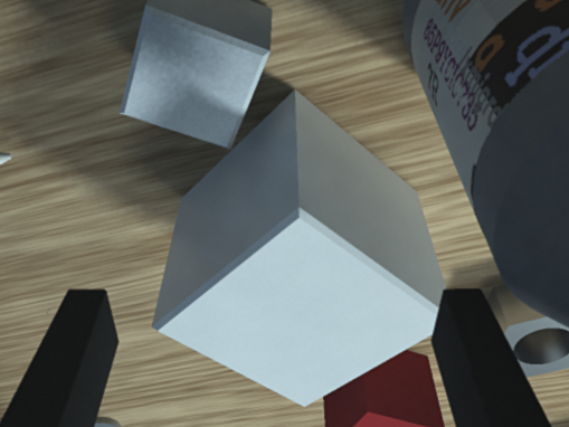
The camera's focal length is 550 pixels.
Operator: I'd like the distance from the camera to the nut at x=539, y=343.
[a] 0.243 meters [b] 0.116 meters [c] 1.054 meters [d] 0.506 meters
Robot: [a] 0.243 meters
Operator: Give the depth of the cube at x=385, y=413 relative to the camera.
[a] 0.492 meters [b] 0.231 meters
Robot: [b] 0.231 meters
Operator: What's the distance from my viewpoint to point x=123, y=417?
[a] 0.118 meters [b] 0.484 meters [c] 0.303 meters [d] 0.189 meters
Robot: [c] 0.303 meters
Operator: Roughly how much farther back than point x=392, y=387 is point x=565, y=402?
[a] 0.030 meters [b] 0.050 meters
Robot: [b] 0.050 meters
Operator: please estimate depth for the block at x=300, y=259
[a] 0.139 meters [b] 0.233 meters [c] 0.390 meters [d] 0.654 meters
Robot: [a] 0.139 meters
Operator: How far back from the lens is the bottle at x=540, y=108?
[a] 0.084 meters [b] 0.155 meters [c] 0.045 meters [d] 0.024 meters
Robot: [a] 0.084 meters
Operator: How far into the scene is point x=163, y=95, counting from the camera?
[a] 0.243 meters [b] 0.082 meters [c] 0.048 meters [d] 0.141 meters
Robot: [d] 0.141 meters
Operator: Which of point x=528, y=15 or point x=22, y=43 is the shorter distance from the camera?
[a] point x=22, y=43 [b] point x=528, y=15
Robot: [b] point x=528, y=15
